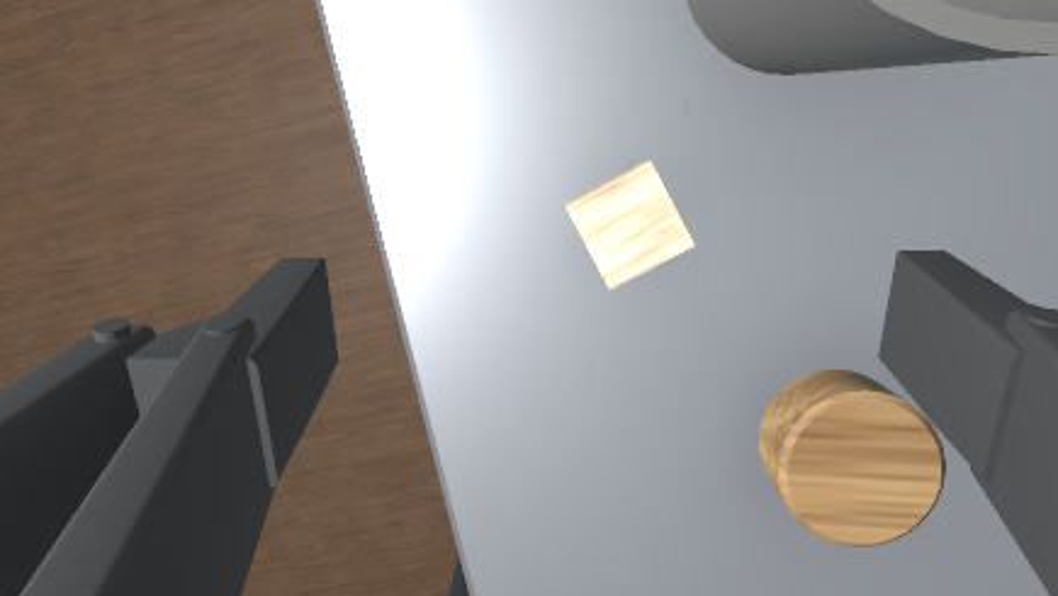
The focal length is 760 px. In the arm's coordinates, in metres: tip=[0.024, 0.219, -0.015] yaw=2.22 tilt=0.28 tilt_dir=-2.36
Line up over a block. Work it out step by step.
Block: pixel (628, 225)
Going straight down, the gripper lands at: (598, 276)
Gap right in the image ≈ 0.006 m
Gap up in the image ≈ 0.013 m
Image right, in the arm's axes = (cos(yaw), sin(yaw)) = (cos(2.22), sin(2.22)) = (-0.605, 0.797)
Image up, in the arm's axes = (-sin(yaw), cos(yaw)) = (-0.797, -0.605)
Move = gap right × image right + gap up × image up = 0.006 × (-0.605, 0.797) + 0.013 × (-0.797, -0.605) = (-0.014, -0.003) m
Goal = tip + move = (0.024, 0.219) + (-0.014, -0.003) = (0.010, 0.216) m
Length of the move = √((-0.014)² + (-0.003)²) = 0.014 m
Lined up to begin with (within 0.02 m)? 0.014 < 0.02, so yes
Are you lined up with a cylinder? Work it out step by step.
Cylinder: pixel (852, 458)
Going straight down, the gripper lands at: (598, 276)
Gap right in the image ≈ 0.051 m
Gap up in the image ≈ -0.036 m
Image right, in the arm's axes = (cos(yaw), sin(yaw)) = (cos(2.22), sin(2.22)) = (-0.605, 0.797)
Image up, in the arm's axes = (-sin(yaw), cos(yaw)) = (-0.797, -0.605)
Move = gap right × image right + gap up × image up = 0.051 × (-0.605, 0.797) + (-0.036) × (-0.797, -0.605) = (-0.002, 0.062) m
Goal = tip + move = (0.024, 0.219) + (-0.002, 0.062) = (0.022, 0.281) m
Length of the move = √((-0.002)² + 0.062²) = 0.062 m
Lined up (within 0.02 m)? 0.062 ≥ 0.02, so no
